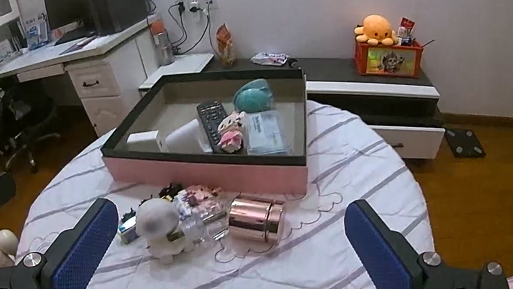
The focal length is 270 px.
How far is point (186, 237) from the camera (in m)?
0.257
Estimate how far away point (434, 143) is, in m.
1.024
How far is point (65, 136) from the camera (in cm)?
190.9
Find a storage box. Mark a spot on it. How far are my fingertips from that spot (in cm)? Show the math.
Where the fingertips would meet: at (231, 200), depth: about 12.9 cm
Storage box: at (167, 106), depth: about 53.7 cm
Ahead = object depth - fingertip depth = 53.7 - 12.9 = 40.8 cm
Right of the fingertips: about -12.6 cm
Down from the fingertips: about -7.4 cm
Straight-line distance = sqrt(ahead^2 + right^2 + down^2) = sqrt(40.8^2 + (-12.6)^2 + (-7.4)^2) = 43.3 cm
